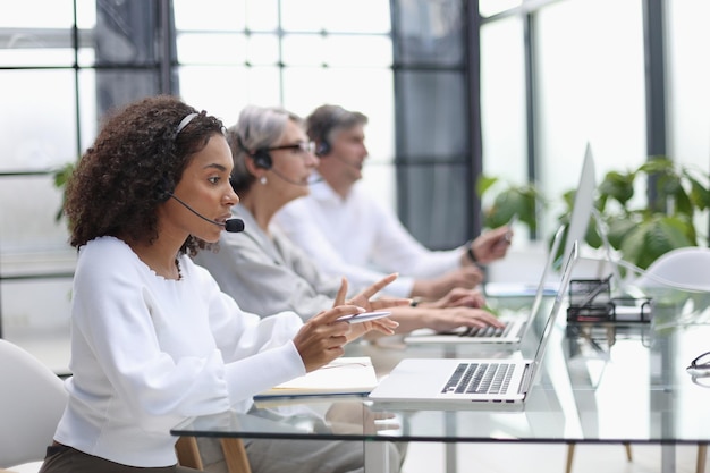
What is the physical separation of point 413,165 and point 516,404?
4.45 meters

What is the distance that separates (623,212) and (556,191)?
178 centimetres

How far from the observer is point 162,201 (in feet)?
6.06

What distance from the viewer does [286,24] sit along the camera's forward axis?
18.2ft

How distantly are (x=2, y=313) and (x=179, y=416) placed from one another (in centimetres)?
379

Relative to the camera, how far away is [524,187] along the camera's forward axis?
5.47 metres

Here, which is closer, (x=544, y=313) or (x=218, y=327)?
(x=218, y=327)

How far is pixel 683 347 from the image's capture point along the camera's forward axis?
221cm

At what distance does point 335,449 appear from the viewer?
2.18 meters

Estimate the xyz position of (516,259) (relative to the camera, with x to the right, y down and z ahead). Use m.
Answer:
(1.07, 0.15, 6.57)

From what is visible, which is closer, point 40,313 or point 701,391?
point 701,391

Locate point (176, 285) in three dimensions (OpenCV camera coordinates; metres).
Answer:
(-0.34, 0.09, 1.88)

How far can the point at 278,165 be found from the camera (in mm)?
2902

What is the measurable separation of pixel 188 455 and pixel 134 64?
12.0 ft

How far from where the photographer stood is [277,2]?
554 centimetres

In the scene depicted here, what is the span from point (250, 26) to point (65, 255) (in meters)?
1.60

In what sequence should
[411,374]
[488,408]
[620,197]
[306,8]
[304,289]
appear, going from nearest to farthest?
[488,408] < [411,374] < [304,289] < [620,197] < [306,8]

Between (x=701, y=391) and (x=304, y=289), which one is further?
(x=304, y=289)

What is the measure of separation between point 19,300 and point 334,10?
236cm

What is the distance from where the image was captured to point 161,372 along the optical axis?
1623 mm

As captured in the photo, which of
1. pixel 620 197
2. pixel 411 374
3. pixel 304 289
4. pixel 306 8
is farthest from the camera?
pixel 306 8

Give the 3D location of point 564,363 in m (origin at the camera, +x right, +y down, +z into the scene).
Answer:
(0.43, 0.26, 2.05)

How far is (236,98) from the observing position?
18.0 feet
